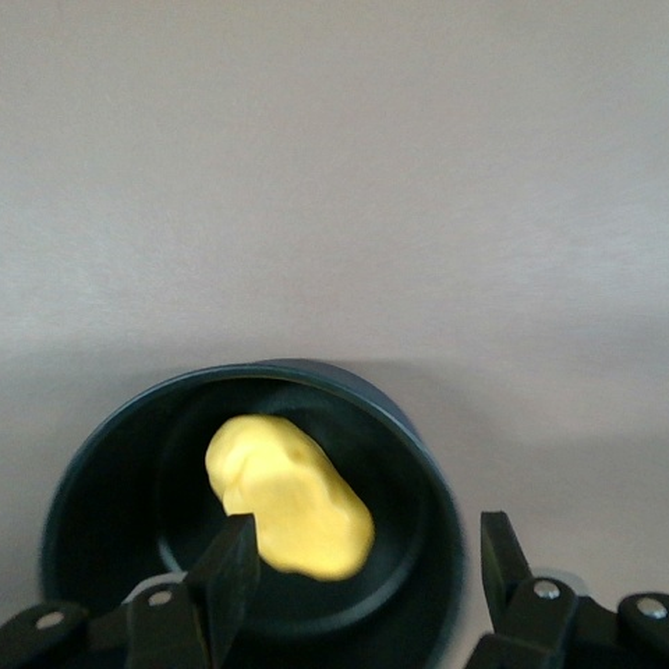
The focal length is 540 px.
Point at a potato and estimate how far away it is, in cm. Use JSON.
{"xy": [289, 498], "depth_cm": 24.8}
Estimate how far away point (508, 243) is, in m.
0.29
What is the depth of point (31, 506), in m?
0.29
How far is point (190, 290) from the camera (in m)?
0.29
